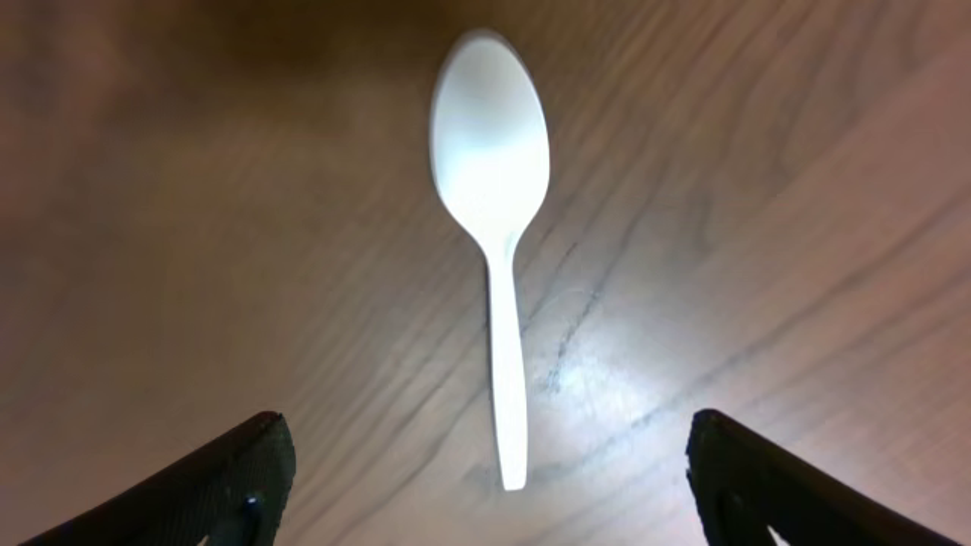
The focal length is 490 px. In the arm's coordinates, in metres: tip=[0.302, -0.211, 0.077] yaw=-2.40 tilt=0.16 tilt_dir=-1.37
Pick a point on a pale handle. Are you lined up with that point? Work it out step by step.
Pale handle: pixel (504, 317)
Spot straight below the gripper: (462, 298)
Offset right in the image ≈ 0.015 m
Offset up in the image ≈ -0.007 m
Image right, in the arm's axes = (cos(yaw), sin(yaw)) = (cos(-2.40), sin(-2.40)) = (-0.737, -0.675)
Image up, in the arm's axes = (-sin(yaw), cos(yaw)) = (0.675, -0.737)
Move = offset right × image right + offset up × image up = 0.015 × (-0.737, -0.675) + (-0.007) × (0.675, -0.737) = (-0.016, -0.005) m
Goal = tip + move = (0.302, -0.211) + (-0.016, -0.005) = (0.286, -0.216) m
Length of the move = √((-0.016)² + (-0.005)²) = 0.017 m
Lined up (within 0.02 m)? 0.017 < 0.02, so yes
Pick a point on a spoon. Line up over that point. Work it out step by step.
Spoon: pixel (490, 144)
Spot straight below the gripper: (462, 298)
Offset right in the image ≈ 0.009 m
Offset up in the image ≈ 0.054 m
Image right, in the arm's axes = (cos(yaw), sin(yaw)) = (cos(-2.40), sin(-2.40)) = (-0.737, -0.675)
Image up, in the arm's axes = (-sin(yaw), cos(yaw)) = (0.675, -0.737)
Move = offset right × image right + offset up × image up = 0.009 × (-0.737, -0.675) + 0.054 × (0.675, -0.737) = (0.030, -0.046) m
Goal = tip + move = (0.302, -0.211) + (0.030, -0.046) = (0.332, -0.257) m
Length of the move = √(0.030² + (-0.046)²) = 0.055 m
Lined up before moving (within 0.02 m)? 0.055 ≥ 0.02, so no
